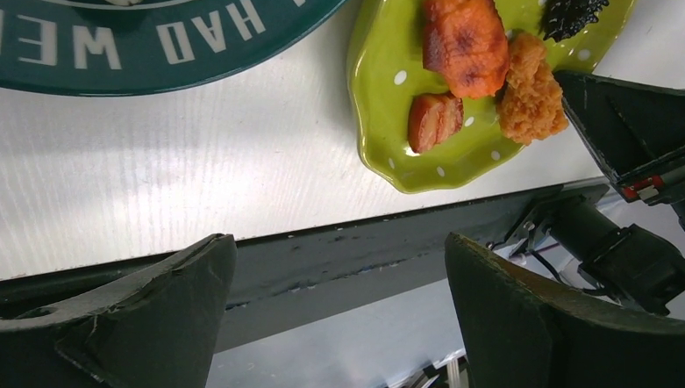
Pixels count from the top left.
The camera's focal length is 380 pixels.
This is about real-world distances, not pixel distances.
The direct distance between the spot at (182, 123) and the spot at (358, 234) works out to 17cm.
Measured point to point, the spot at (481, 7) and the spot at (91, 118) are 17cm apart.
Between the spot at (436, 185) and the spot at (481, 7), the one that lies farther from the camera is the spot at (436, 185).
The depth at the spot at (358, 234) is 30cm.
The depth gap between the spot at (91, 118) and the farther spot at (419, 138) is 7cm.
